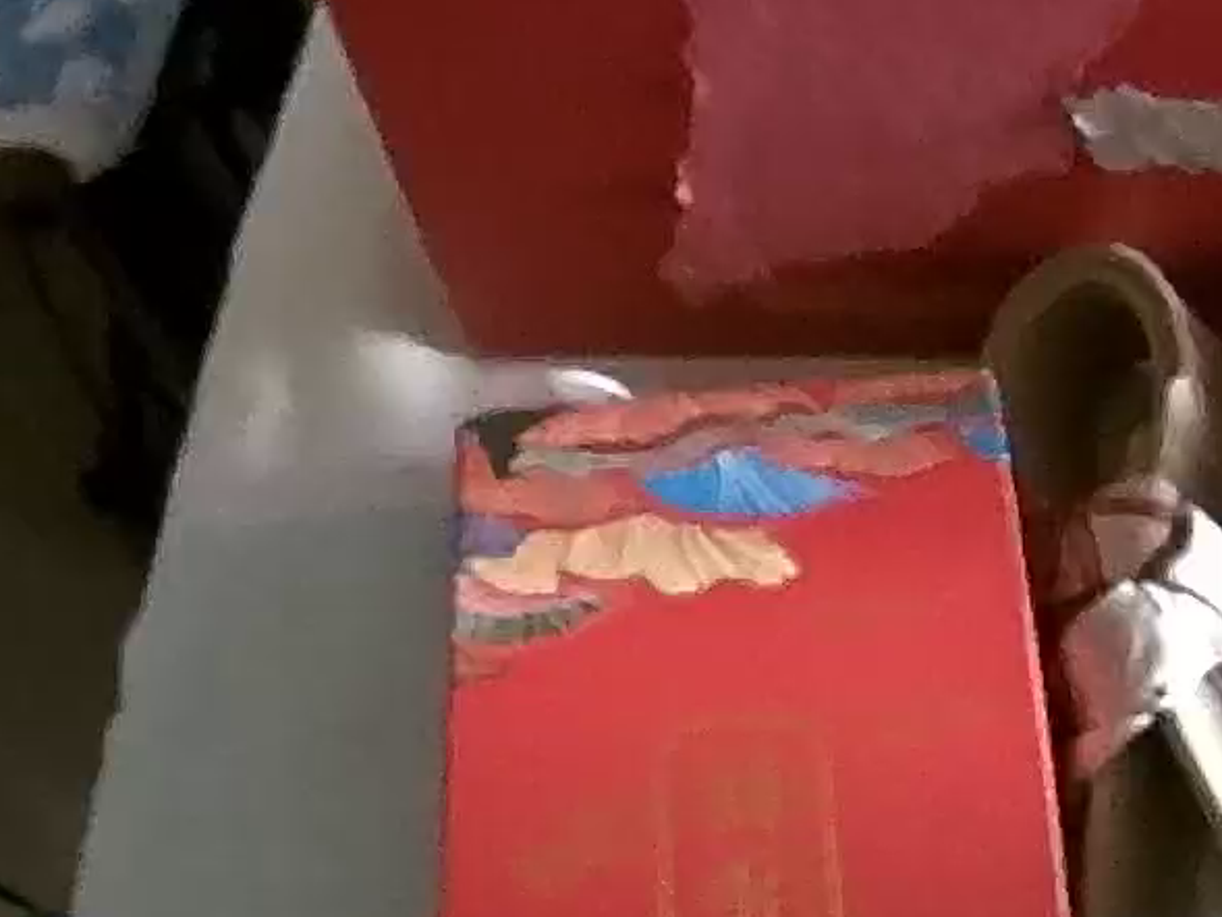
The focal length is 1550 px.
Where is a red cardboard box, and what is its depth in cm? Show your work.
Pixel: (747, 847)
Edges: (447, 851), (1059, 851)
Size in the image = 1059 - 447 = 612 px
Physical size ≈ 7.5 cm
Distance from the camera = focal length · physical size / size in the image = 1550 · 7.5 / 612 = 19.0 cm
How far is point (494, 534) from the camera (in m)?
0.211
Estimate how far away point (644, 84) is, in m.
0.212
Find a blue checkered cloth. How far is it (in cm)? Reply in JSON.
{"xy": [44, 50], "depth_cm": 37.7}
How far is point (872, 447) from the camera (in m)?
0.209
